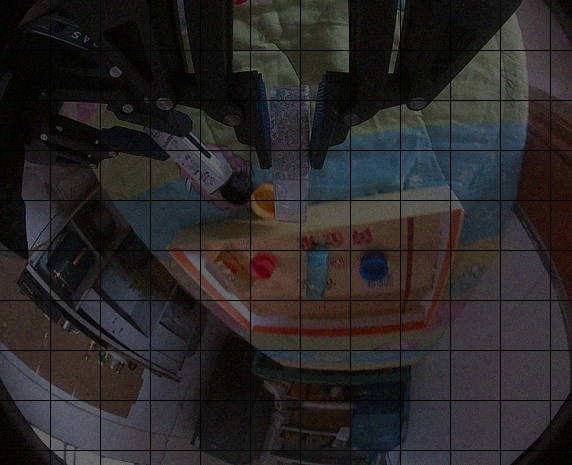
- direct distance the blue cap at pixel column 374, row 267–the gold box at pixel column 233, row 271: 6.5 inches.
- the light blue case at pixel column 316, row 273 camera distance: 9.1 inches.
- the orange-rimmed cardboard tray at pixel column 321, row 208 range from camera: 7.2 inches.
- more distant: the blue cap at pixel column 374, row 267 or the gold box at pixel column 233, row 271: The gold box.
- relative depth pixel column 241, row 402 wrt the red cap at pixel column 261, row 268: 48.6 inches.
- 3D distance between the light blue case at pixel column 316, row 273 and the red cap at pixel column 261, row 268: 2.8 inches.
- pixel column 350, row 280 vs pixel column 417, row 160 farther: Pixel column 350, row 280.
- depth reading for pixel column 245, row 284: 10.8 inches.
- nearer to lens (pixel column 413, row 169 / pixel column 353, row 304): Pixel column 413, row 169.
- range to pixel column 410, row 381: 26.4 inches.
